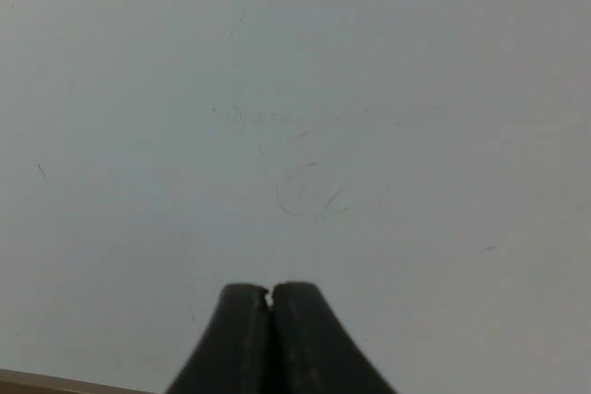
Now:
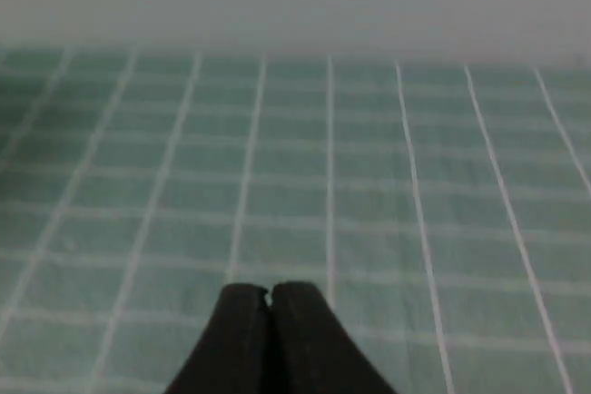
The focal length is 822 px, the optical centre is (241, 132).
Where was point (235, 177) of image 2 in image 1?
out of view
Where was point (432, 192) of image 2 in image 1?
out of view
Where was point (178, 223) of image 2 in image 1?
out of view
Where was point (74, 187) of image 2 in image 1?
out of view
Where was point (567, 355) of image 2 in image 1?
out of view
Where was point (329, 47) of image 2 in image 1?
out of view
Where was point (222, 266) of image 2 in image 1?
out of view
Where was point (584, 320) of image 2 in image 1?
out of view
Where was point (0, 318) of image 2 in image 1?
out of view
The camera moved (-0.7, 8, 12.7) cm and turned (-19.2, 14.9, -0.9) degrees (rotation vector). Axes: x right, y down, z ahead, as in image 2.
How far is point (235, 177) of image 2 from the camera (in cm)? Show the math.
In image 1: out of view, so can't triangulate
Depth ≈ 46.4 cm
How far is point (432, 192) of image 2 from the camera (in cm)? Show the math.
In image 1: out of view, so can't triangulate
Depth ≈ 45.3 cm
